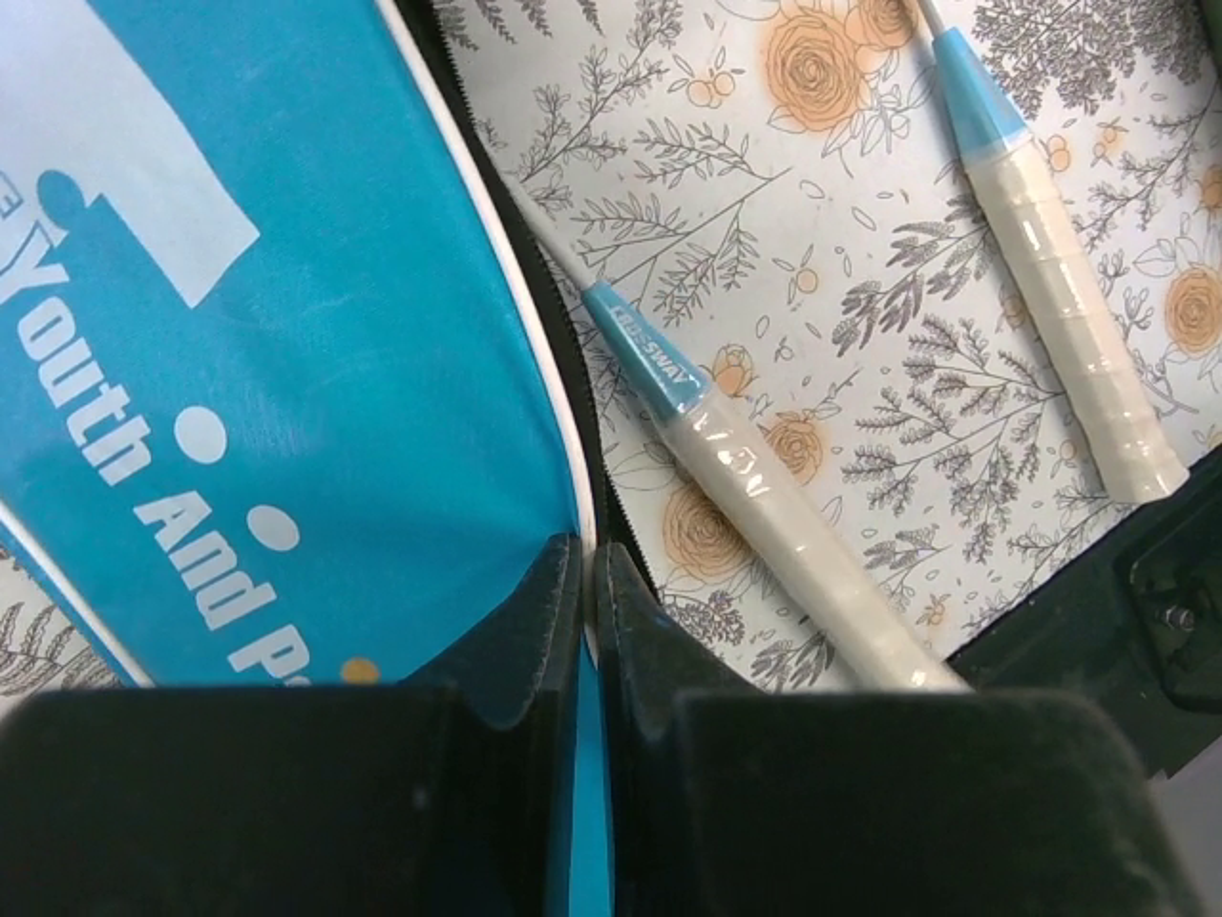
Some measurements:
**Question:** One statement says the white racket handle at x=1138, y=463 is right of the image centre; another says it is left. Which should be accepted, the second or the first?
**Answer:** the first

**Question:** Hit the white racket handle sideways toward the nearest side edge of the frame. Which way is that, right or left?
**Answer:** right

